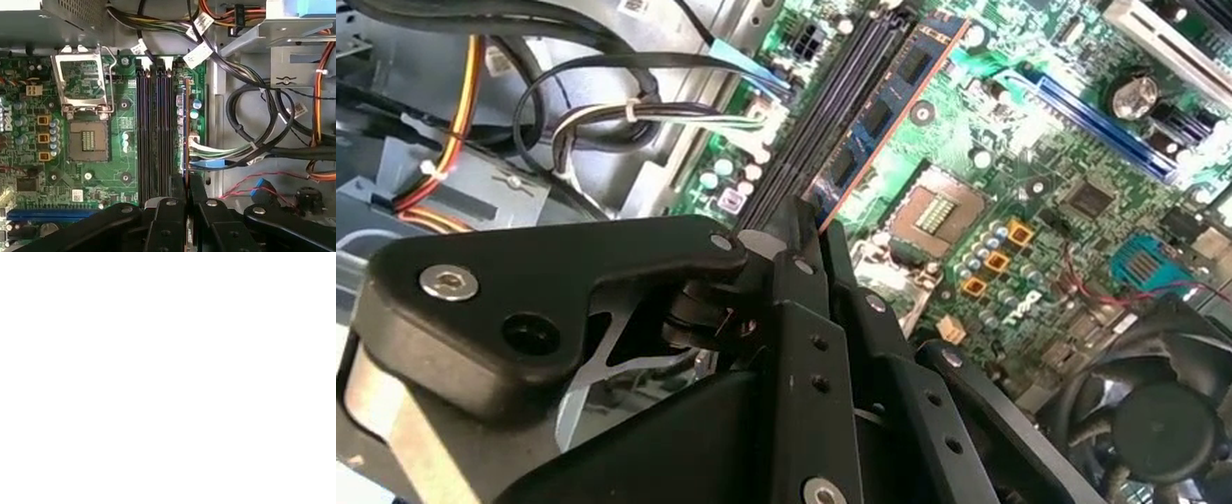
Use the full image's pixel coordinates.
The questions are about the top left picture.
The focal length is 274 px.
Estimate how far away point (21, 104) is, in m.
0.274
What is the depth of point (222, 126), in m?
0.287
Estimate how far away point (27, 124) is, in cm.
28.0
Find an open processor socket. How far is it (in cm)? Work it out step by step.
Location: (87, 138)
Edge pixels: (69, 140), (108, 141)
Size in the image = √((108 − 69)² + (141 − 140)²) = 39 px
Actual size ≈ 4.0 cm
Depth = focal length × actual size / size in the image = 274 × 4.0 / 39 = 28.1 cm
